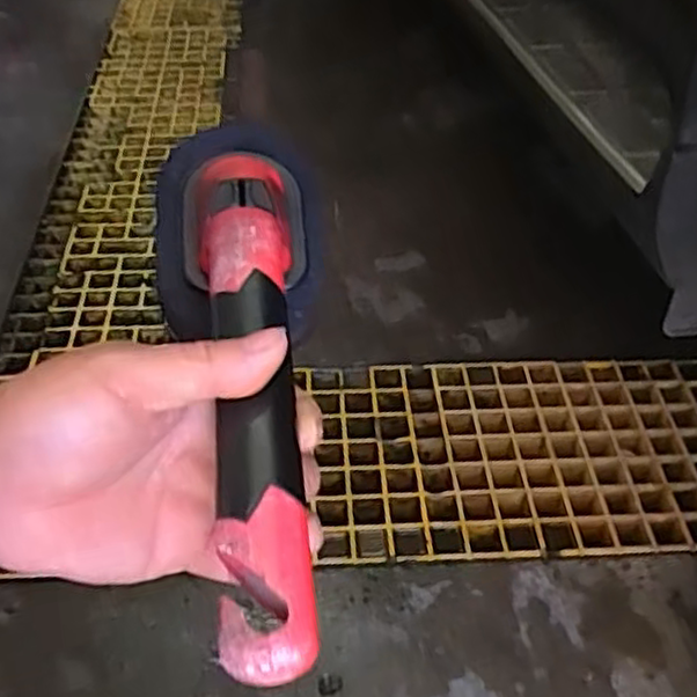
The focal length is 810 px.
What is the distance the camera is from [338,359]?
1006mm

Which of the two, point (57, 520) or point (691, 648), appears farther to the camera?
point (691, 648)

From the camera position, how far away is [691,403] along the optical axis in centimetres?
97.0

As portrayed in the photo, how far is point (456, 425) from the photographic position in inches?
37.06

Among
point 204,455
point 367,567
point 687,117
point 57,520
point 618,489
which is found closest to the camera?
point 57,520

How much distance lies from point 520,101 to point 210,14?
82.0cm

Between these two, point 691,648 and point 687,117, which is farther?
point 691,648

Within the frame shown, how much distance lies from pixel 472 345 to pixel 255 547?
0.81 m

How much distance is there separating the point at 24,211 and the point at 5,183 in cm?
9.1

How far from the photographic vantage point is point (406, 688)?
69.0 cm

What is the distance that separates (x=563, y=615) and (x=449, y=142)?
983 millimetres

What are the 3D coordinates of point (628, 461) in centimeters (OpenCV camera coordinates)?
(31.4, 12.7, 90.3)

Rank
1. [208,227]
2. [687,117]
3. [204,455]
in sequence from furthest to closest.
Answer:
[687,117]
[208,227]
[204,455]

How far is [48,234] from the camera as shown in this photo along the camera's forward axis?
1.21m

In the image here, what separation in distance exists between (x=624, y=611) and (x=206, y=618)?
0.39 metres

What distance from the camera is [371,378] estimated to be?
988mm

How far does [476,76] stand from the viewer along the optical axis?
4.892 ft

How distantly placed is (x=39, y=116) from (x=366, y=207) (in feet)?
2.00

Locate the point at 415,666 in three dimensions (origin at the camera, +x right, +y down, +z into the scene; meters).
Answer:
(0.058, 0.279, 0.705)

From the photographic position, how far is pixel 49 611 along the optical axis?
746mm

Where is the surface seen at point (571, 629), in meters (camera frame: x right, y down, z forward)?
(0.206, 0.259, 0.742)

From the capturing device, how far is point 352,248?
47.11 inches

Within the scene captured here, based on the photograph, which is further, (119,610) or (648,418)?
(648,418)
